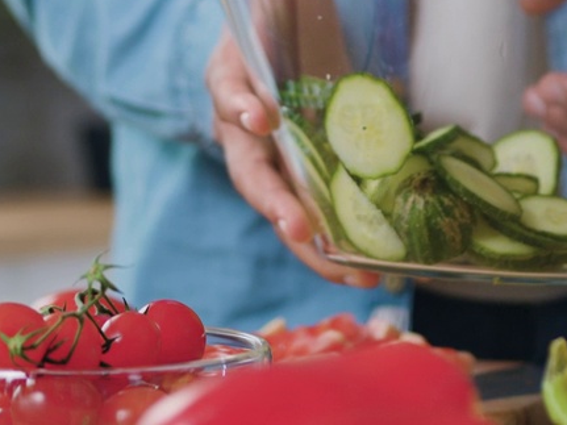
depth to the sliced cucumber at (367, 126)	0.97 m
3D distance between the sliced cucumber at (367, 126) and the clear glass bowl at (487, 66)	0.05 m
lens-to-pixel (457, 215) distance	0.97 m
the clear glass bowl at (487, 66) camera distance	0.97 m
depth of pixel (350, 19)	0.97 m
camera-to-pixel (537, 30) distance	0.97 m
